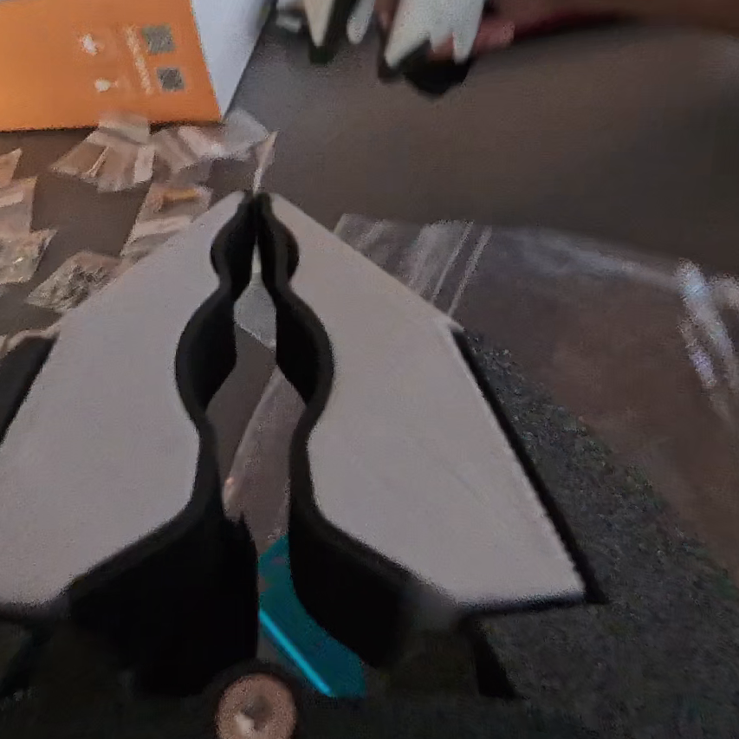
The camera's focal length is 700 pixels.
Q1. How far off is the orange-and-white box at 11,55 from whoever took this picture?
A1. Looks like 14.2 in.

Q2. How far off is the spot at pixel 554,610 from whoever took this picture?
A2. Looks like 2.8 in.

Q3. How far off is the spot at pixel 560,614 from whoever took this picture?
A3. Looks like 2.8 in.

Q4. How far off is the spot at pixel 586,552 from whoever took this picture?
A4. Looks like 3.0 in.

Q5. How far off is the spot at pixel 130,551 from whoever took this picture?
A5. Looks like 2.7 in.

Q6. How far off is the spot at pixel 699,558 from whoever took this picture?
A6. Looks like 3.0 in.

